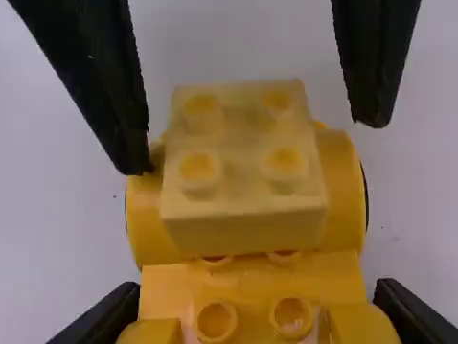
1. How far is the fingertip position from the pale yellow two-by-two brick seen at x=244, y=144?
About 0.042 m
